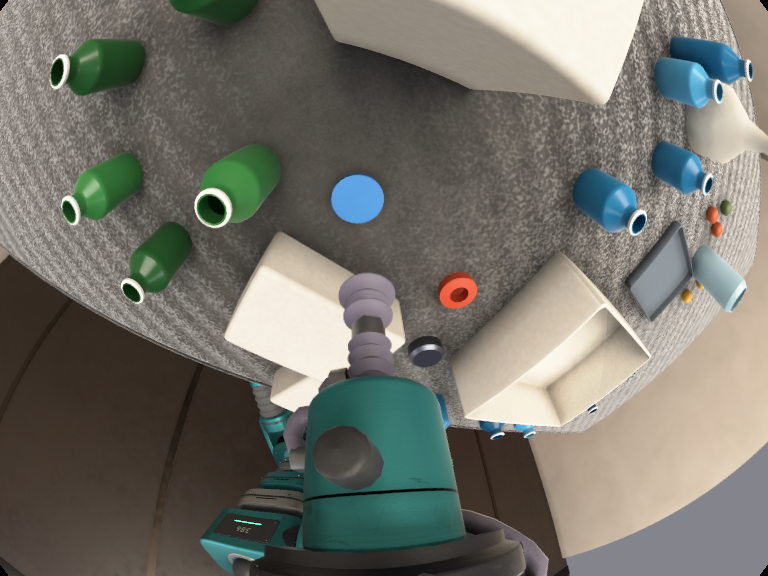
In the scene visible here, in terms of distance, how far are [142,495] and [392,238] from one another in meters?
1.180

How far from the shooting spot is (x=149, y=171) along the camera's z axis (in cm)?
18.0

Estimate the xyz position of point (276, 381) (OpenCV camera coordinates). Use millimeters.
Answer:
(-138, 120, 336)

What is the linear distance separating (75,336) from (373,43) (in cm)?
151.6

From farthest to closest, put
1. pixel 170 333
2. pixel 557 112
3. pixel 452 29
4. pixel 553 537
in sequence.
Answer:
pixel 553 537, pixel 170 333, pixel 557 112, pixel 452 29

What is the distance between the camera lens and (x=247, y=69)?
0.147 meters

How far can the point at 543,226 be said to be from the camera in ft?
0.820

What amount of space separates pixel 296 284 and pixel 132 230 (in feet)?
0.675

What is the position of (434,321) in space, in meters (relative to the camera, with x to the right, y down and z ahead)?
(0.057, 0.038, 0.320)

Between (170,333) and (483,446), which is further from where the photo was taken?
(483,446)

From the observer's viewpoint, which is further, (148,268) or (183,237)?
(183,237)

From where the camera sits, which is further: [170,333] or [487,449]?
[487,449]

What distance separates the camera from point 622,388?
0.580 metres

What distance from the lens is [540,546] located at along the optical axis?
111.6cm

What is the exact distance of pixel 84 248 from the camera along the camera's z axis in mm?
209

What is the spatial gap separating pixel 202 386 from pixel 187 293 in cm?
102.1

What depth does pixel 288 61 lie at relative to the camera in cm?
14.9

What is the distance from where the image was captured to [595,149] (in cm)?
19.7

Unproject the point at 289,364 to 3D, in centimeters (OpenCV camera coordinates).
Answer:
(-9.1, 7.3, 25.7)

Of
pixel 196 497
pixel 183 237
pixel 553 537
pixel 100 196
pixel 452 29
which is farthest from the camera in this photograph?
pixel 553 537

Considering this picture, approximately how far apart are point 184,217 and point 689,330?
108.9 cm

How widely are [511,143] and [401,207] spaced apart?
0.359 feet

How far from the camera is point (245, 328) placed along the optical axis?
22.3cm
